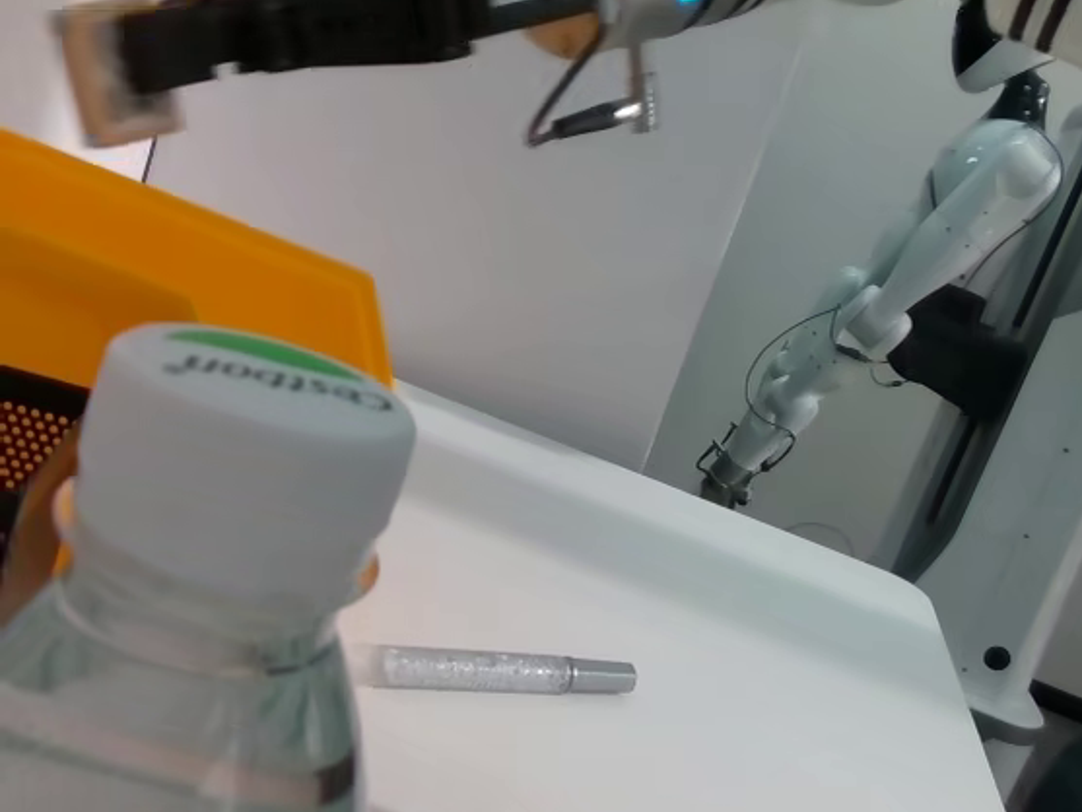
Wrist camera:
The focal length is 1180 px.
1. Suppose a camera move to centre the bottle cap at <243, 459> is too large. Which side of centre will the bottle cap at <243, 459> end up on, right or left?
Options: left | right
right
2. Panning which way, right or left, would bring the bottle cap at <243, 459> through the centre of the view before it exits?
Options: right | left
left
